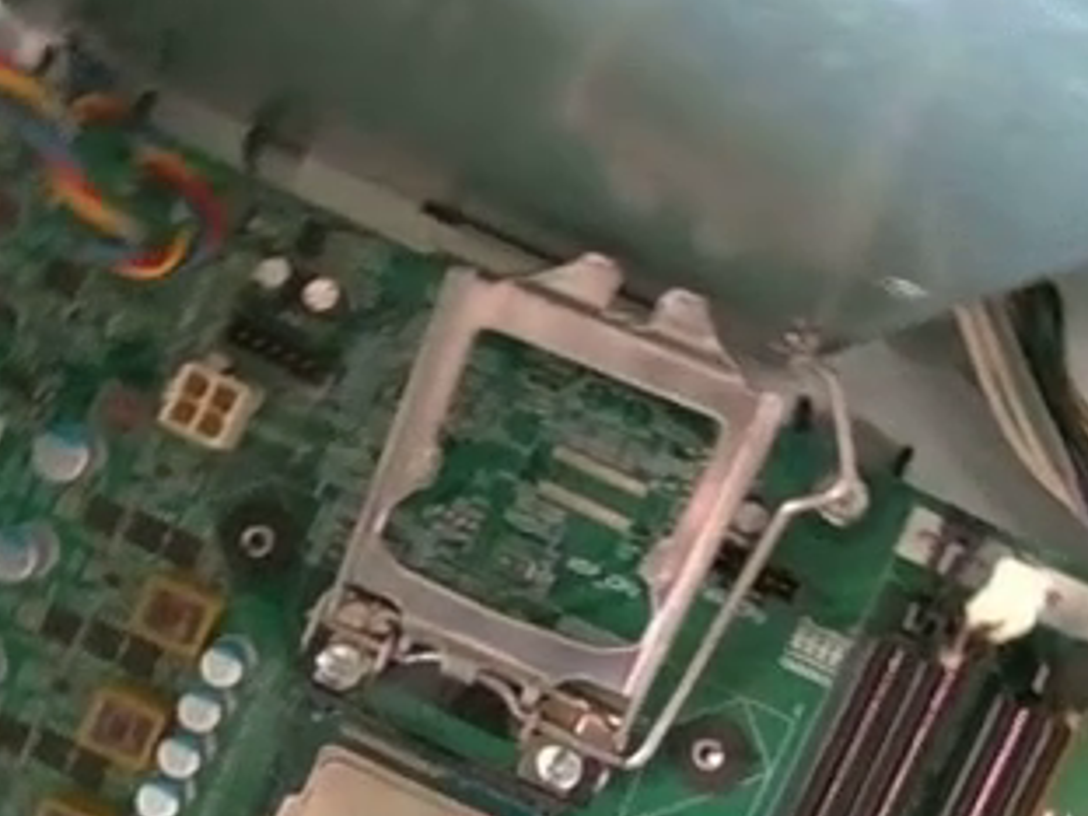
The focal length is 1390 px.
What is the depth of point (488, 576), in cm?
21.3
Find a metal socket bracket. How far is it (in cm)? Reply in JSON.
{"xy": [582, 688], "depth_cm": 20.9}
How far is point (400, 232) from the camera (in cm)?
22.2
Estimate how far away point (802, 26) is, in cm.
9.3
